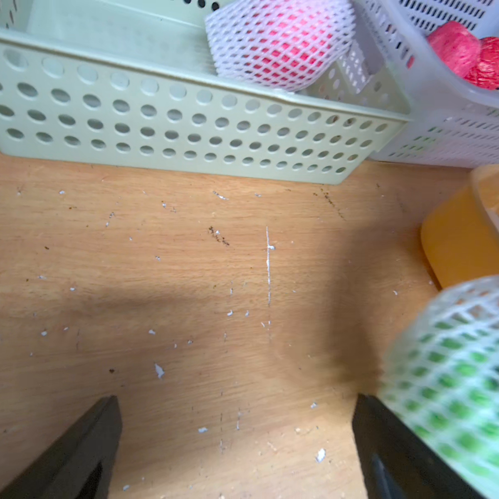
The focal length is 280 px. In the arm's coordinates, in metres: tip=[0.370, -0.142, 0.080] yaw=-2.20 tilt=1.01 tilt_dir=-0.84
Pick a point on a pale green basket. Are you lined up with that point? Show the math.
Pale green basket: at (87, 80)
Spot straight below the gripper: (189, 414)
Gap right in the picture ~ -0.077 m
Gap up in the picture ~ 0.138 m
Picture right, in the arm's axes = (cos(yaw), sin(yaw)) = (cos(-2.20), sin(-2.20)) = (-0.589, -0.808)
Picture up, in the arm's axes = (-sin(yaw), cos(yaw)) = (0.808, -0.589)
Move = gap right * picture right + gap up * picture up = -0.077 * (-0.589, -0.808) + 0.138 * (0.808, -0.589) = (0.157, -0.019) m
New position = tip + move = (0.370, -0.142) + (0.157, -0.019) = (0.527, -0.161) m
Distance to move = sqrt(0.157**2 + (-0.019)**2) = 0.158 m
Lined up (within 0.02 m)? 0.158 >= 0.02, so no
